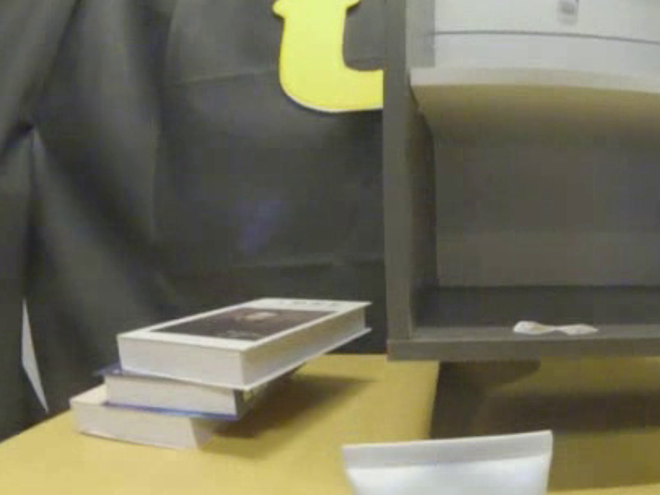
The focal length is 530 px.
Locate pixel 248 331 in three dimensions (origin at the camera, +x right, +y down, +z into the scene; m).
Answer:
(-0.089, 0.098, 0.543)

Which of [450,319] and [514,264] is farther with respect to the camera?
[514,264]

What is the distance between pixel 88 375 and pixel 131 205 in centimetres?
41.4

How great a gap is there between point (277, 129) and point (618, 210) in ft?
2.035

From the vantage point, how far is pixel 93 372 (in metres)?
1.017

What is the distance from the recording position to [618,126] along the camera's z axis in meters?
0.450

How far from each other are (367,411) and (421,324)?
234mm

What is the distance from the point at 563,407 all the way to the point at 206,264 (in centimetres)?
70.7

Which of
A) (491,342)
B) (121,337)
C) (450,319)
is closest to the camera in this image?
(491,342)

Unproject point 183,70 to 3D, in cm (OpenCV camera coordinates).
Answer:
(-32.0, -41.8, 100.1)

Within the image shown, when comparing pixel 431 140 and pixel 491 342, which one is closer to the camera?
pixel 491 342

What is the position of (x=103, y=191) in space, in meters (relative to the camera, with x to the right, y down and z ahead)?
(-0.475, -0.145, 1.009)

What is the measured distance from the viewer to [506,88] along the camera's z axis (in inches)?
14.18

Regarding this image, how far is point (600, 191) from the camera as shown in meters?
0.587

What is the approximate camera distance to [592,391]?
1.833ft

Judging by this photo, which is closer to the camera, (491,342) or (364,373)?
(491,342)

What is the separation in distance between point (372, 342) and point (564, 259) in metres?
0.409

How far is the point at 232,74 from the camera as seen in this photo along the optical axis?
98.0cm

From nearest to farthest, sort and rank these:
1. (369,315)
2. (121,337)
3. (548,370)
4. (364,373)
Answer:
(121,337) → (548,370) → (364,373) → (369,315)

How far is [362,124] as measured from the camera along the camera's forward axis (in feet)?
2.996

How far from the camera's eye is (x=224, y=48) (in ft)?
3.244

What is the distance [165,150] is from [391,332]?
78.7 cm

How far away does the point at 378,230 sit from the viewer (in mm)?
899
